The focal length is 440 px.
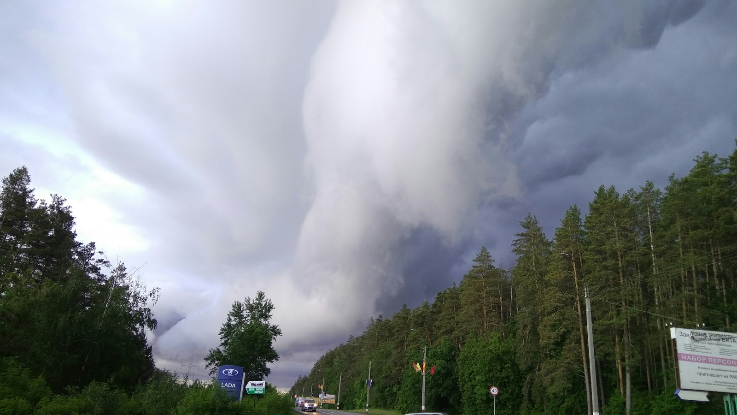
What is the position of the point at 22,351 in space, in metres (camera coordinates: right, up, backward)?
(-25.76, -10.69, -32.56)

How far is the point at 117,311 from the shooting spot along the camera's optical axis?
4469cm

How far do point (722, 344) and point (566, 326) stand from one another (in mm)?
12484

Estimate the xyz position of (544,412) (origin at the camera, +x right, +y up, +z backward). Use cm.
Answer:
(1806, -2104, -4491)

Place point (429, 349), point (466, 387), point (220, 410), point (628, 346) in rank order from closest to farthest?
point (220, 410) → point (628, 346) → point (466, 387) → point (429, 349)

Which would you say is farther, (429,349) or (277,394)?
(429,349)

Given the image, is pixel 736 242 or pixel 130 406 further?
pixel 736 242

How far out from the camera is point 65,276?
45750mm

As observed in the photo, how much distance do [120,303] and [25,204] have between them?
13.4 m

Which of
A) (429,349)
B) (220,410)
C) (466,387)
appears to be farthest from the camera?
(429,349)

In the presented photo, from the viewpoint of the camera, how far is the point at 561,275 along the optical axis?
3897 cm

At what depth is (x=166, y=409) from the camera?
26.6m

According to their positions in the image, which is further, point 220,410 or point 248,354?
point 248,354

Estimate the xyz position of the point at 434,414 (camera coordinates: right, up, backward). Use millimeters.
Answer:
(3776, -11912, -25141)

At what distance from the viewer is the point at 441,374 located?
63.9m

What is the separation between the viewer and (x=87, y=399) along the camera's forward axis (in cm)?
2516

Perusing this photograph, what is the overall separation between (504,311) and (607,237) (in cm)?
2785

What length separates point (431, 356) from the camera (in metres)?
65.4

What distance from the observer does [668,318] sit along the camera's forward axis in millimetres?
33469

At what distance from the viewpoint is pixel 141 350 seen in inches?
2098

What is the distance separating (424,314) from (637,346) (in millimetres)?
45017

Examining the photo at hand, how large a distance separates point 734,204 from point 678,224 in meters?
4.45

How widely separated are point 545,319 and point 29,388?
38617 mm
